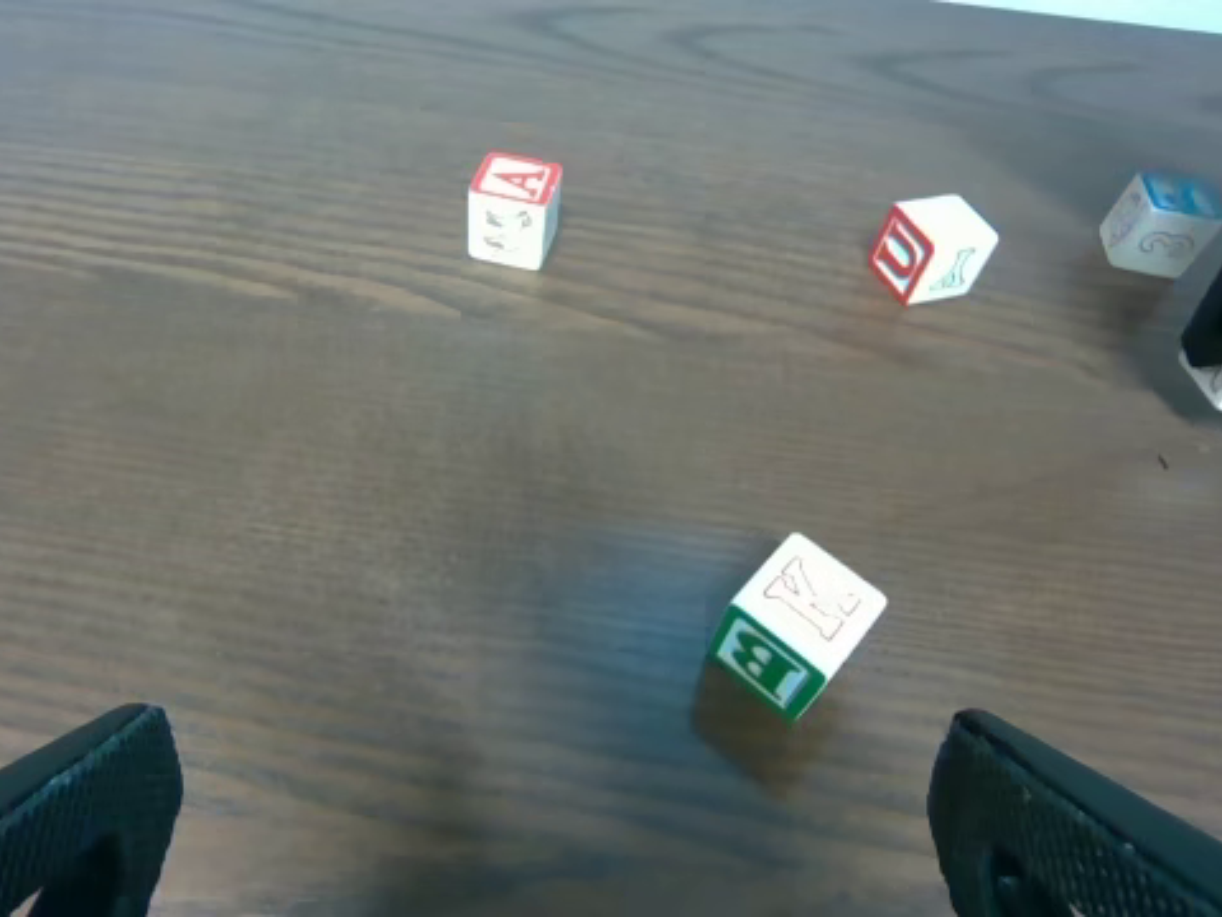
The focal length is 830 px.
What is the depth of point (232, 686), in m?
0.213
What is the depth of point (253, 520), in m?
0.245
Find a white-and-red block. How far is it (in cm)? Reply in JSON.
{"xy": [935, 243], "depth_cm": 31.0}
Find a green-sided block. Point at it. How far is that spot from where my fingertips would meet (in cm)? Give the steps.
Where the fingertips would meet: at (539, 752), depth: about 9.5 cm
Green-sided block: at (805, 610), depth: about 20.6 cm
Ahead = object depth - fingertip depth = 20.6 - 9.5 = 11.1 cm
Right of the fingertips: about 6.5 cm
Down from the fingertips: about 0.4 cm
Total distance = sqrt(ahead^2 + right^2 + down^2) = sqrt(11.1^2 + 6.5^2 + 0.4^2) = 12.9 cm
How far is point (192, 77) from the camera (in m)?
0.398
